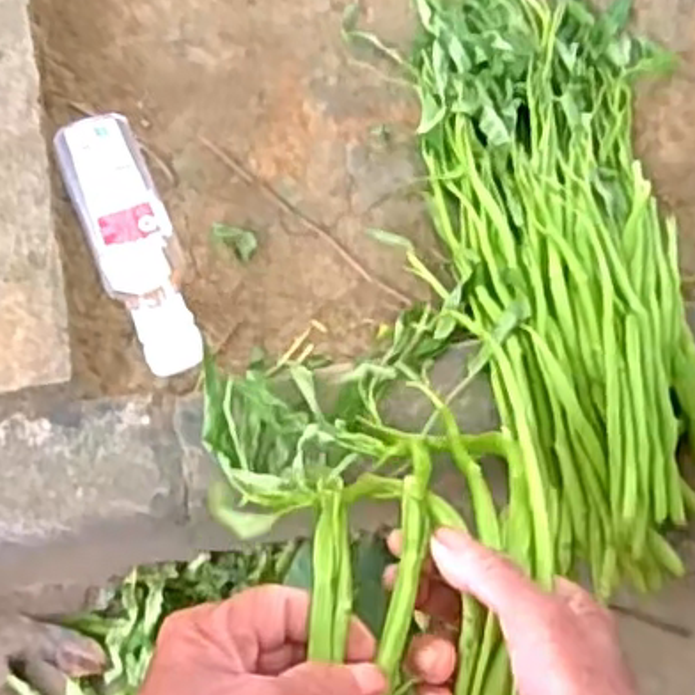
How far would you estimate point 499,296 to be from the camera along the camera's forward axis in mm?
703

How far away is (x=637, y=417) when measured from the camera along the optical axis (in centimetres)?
64.3

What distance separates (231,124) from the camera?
0.81m

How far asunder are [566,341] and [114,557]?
0.36 metres

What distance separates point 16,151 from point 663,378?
49.3 cm

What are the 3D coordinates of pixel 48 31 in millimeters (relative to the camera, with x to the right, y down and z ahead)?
(-266, -282, 866)

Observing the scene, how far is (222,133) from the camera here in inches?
31.90

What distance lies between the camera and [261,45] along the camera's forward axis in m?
0.84

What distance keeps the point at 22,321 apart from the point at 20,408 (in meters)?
0.06

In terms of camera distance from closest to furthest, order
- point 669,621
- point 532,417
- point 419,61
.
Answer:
1. point 532,417
2. point 669,621
3. point 419,61

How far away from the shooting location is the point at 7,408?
67.6cm

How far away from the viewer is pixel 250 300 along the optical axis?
29.65 inches

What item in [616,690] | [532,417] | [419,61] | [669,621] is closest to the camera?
[616,690]

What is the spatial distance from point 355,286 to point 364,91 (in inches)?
6.94

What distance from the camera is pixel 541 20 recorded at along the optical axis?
32.76 inches

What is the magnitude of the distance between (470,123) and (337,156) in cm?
10.7

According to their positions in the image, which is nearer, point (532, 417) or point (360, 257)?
point (532, 417)

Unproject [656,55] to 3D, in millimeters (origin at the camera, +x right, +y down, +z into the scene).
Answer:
(254, -241, 837)

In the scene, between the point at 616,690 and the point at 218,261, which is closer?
the point at 616,690

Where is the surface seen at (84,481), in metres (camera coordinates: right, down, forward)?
(-0.174, 0.088, 0.663)

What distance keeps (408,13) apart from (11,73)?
341 millimetres

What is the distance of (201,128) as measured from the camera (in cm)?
81.3
